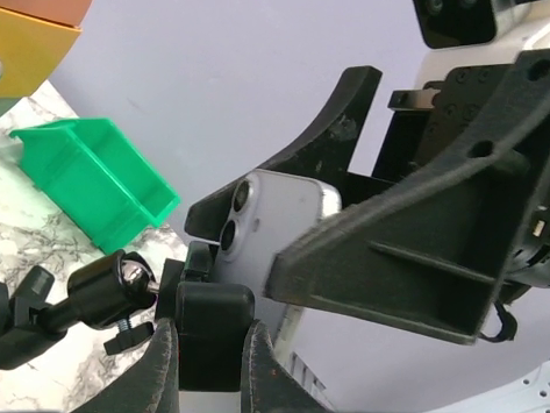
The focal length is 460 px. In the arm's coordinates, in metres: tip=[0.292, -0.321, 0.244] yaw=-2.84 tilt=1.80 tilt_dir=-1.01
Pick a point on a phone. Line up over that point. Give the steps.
Phone: pixel (276, 205)
Going straight down, the gripper lands at: (216, 332)
Offset right in the image ≈ -0.009 m (measured parallel to the ground, though from here the point appears right of the landing spot)
Offset up in the image ≈ 0.035 m
Image right, in the arm's axes = (cos(yaw), sin(yaw)) = (cos(-2.84), sin(-2.84)) = (-0.955, -0.297)
Image up, in the arm's axes = (-sin(yaw), cos(yaw)) = (0.297, -0.955)
Move = offset right × image right + offset up × image up = -0.009 × (-0.955, -0.297) + 0.035 × (0.297, -0.955) = (0.019, -0.031) m
Target = tip + move = (0.292, -0.321) + (0.019, -0.031) = (0.311, -0.352) m
Length of the move = √(0.019² + (-0.031)²) = 0.036 m
Lined up already (within 0.02 m)? 0.036 ≥ 0.02, so no
